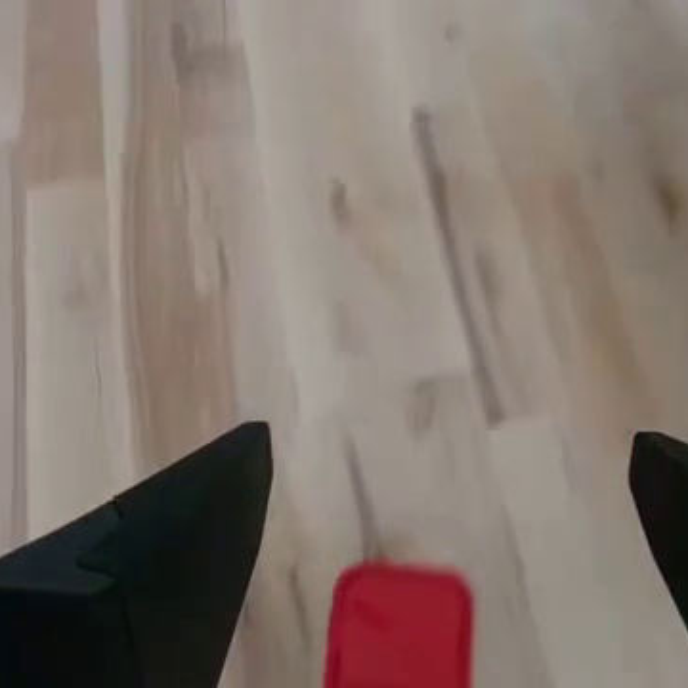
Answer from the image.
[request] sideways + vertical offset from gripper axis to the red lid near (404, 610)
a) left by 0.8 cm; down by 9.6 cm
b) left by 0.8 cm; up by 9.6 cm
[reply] a)
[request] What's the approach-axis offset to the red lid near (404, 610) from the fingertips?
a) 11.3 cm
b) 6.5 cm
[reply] b)
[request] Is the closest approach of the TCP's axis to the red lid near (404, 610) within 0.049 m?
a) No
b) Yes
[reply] a)
